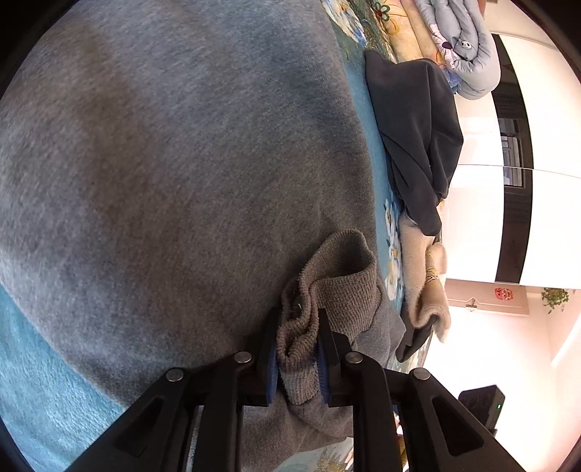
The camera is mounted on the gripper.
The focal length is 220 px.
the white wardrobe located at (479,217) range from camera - 1300 millimeters.
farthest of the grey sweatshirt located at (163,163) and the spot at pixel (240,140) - The spot at pixel (240,140).
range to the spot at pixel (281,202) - 120 millimeters.
